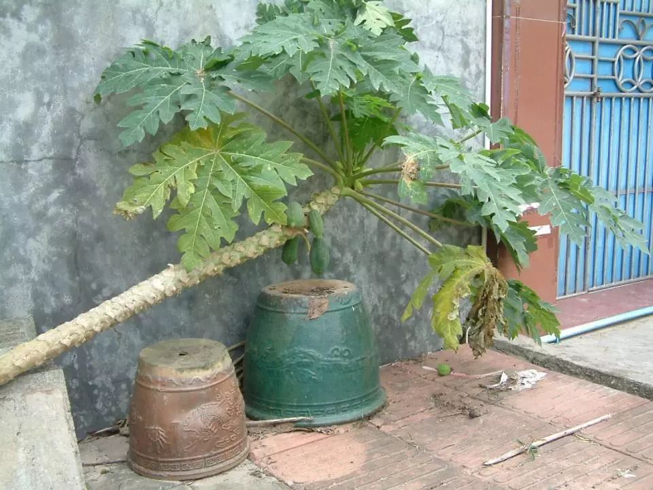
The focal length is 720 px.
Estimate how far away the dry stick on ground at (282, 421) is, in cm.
365.8
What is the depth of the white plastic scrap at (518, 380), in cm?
433.6
